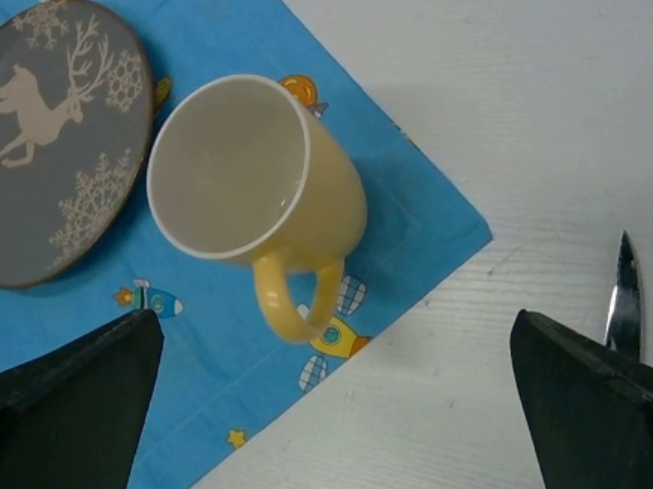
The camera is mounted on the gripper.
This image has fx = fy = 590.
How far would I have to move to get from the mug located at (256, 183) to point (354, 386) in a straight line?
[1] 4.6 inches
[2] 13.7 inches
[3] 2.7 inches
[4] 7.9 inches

[1]

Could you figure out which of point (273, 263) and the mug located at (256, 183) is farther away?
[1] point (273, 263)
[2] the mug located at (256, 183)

[2]

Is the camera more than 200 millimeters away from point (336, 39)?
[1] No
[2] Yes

[2]

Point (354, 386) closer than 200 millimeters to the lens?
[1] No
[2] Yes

[1]

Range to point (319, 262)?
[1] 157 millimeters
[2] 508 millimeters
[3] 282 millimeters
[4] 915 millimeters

[3]

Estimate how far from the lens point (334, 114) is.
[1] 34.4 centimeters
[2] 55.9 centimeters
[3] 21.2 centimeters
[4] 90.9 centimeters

[1]

